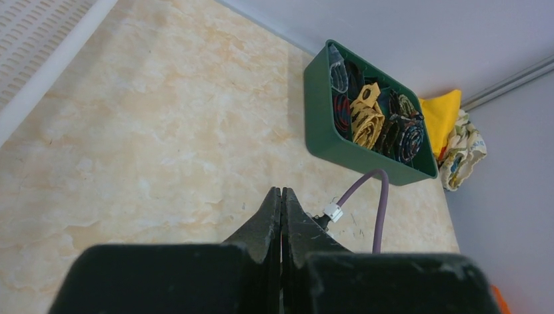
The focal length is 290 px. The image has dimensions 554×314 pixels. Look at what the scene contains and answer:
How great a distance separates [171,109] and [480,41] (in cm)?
69.8

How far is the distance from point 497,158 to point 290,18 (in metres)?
0.647

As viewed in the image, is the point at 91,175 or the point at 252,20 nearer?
the point at 91,175

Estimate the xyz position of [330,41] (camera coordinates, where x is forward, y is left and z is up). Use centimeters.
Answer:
(56.2, -10.5, 22.6)

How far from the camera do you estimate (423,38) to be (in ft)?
2.141

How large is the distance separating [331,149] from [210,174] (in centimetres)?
21.3

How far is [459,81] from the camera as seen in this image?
2.538 feet

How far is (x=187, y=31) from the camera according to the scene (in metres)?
0.482

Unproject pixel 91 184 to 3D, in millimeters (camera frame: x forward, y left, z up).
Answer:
(317, 205, -30)

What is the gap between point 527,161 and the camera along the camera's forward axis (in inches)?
27.25

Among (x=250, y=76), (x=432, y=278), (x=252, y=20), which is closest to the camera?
(x=432, y=278)

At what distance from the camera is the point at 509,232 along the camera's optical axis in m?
0.684

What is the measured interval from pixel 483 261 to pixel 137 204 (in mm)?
808

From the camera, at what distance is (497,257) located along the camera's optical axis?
68.9 centimetres

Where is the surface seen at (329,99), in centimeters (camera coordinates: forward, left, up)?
(49.1, -9.0, 9.7)

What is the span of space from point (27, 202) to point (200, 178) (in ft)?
0.587

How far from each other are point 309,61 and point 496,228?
62.4 cm

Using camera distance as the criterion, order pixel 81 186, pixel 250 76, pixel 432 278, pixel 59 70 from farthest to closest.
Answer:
pixel 250 76 → pixel 81 186 → pixel 59 70 → pixel 432 278

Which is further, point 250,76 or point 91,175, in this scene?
point 250,76

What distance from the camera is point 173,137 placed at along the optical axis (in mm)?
393

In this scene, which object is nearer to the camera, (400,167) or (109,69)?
(109,69)

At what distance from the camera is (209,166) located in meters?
0.407

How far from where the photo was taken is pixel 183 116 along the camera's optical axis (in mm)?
413
